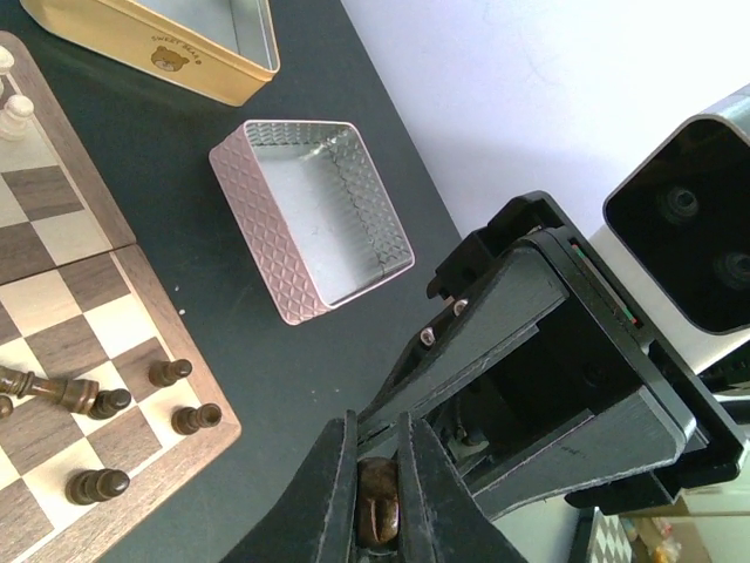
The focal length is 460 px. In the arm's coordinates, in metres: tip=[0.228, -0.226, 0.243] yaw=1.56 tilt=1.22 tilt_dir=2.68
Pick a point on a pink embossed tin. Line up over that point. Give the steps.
Pink embossed tin: pixel (311, 211)
Spot straight below the gripper: (34, 510)
Error right in the image ≈ 0.155 m
Error up in the image ≈ 0.296 m
Image right, in the arm's axes = (cos(yaw), sin(yaw)) = (cos(1.56), sin(1.56)) = (0.011, 1.000)
Image up, in the arm's axes = (-sin(yaw), cos(yaw)) = (-1.000, 0.011)
Move = error right × image right + error up × image up = 0.155 × (0.011, 1.000) + 0.296 × (-1.000, 0.011) = (-0.294, 0.158) m
Goal = tip + move = (0.228, -0.226) + (-0.294, 0.158) = (-0.066, -0.068) m
Distance to move = √((-0.294)² + 0.158²) = 0.334 m
Lined up to begin with (within 0.02 m)? 0.334 ≥ 0.02, so no
